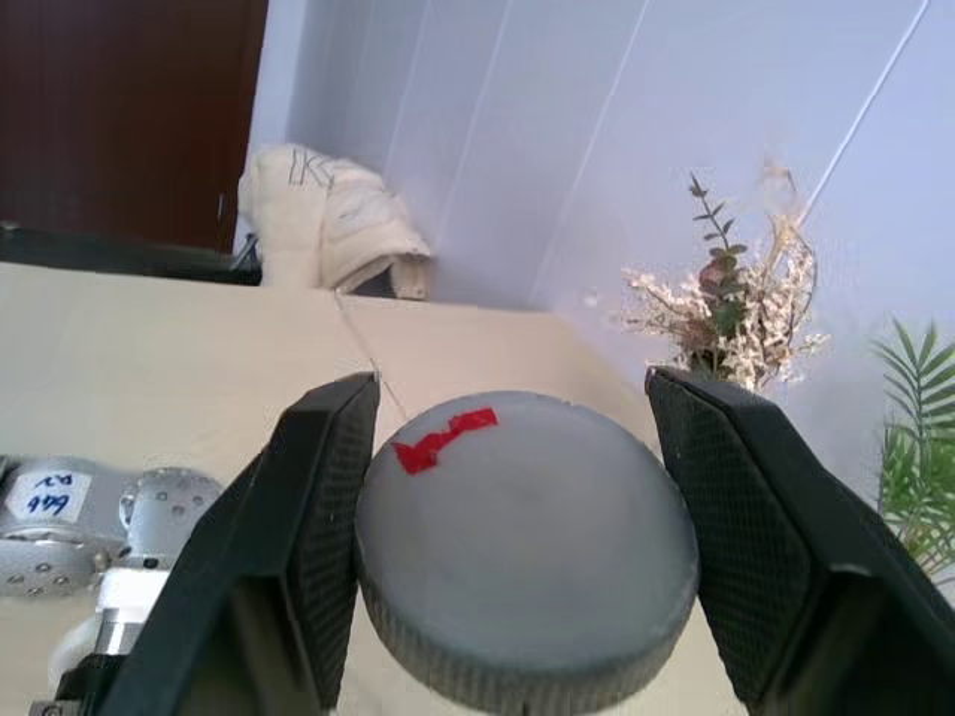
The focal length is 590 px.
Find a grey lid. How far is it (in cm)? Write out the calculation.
Location: (528, 558)
Endpoints: (360, 552), (696, 552)
Span in pixels = 696 - 360 = 336 px
Actual span ~ 4.4 cm
Distance = focal length * actual span / span in pixels = 590 * 4.4 / 336 = 7.7 cm
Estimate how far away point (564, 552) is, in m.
0.07
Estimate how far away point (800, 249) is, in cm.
39.3
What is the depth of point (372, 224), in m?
1.17
